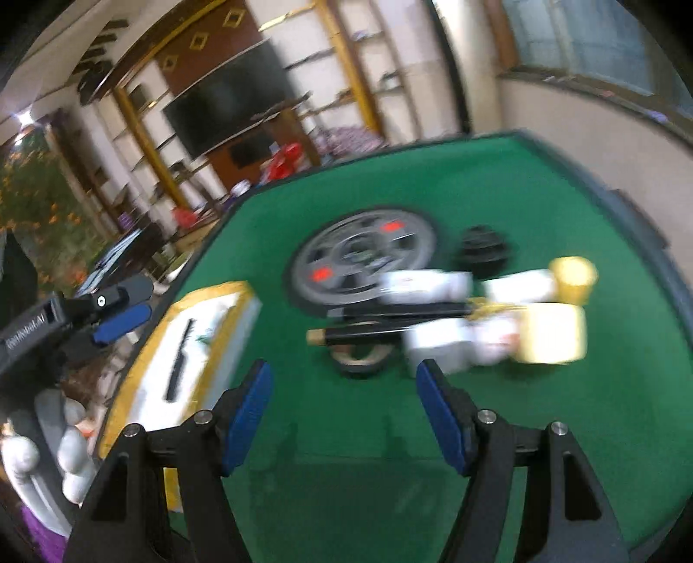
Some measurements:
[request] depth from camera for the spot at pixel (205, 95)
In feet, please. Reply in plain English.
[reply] Around 5.3 feet.
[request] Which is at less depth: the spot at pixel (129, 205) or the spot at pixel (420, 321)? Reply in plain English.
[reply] I'd say the spot at pixel (420, 321).
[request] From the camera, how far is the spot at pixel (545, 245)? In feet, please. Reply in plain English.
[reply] About 0.8 feet.
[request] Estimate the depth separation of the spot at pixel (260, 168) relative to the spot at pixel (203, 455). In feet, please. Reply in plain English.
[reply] Estimated 7.2 feet.
